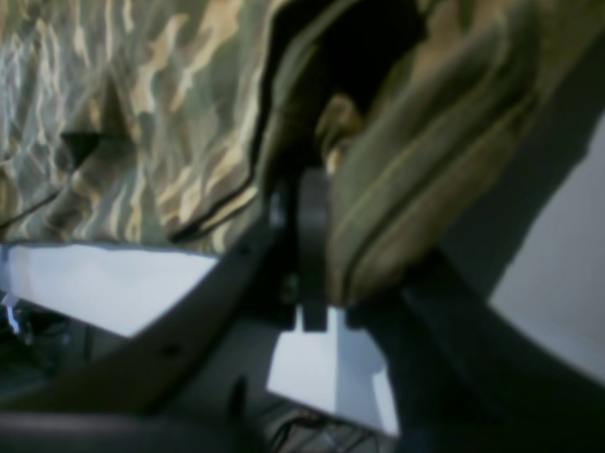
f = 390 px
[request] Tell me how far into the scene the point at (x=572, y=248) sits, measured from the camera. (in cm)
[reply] 10.3 centimetres.
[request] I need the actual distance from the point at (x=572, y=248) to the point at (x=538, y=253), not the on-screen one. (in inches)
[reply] 0.3 inches.
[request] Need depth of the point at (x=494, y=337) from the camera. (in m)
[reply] 0.059 metres.
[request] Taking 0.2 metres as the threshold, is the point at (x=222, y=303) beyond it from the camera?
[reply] No.
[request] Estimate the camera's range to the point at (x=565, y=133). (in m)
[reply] 0.101 metres.
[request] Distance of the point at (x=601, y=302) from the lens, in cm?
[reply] 10.0 centimetres.
